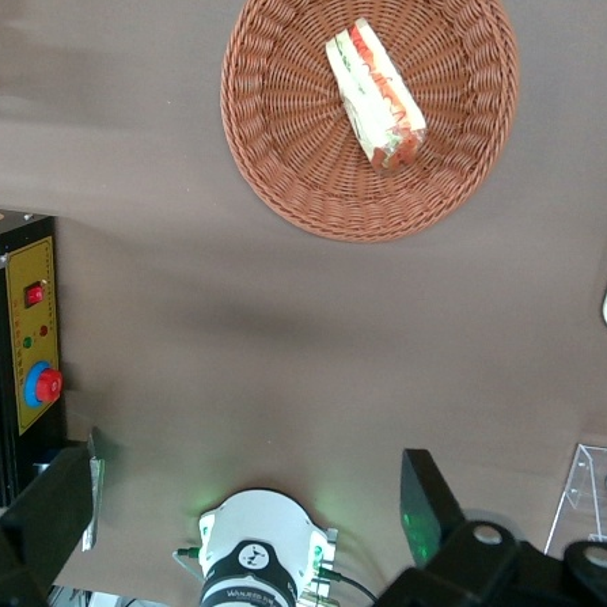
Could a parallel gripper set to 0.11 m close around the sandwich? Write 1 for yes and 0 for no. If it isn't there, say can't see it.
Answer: 1
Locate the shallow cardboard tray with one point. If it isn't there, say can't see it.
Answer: can't see it
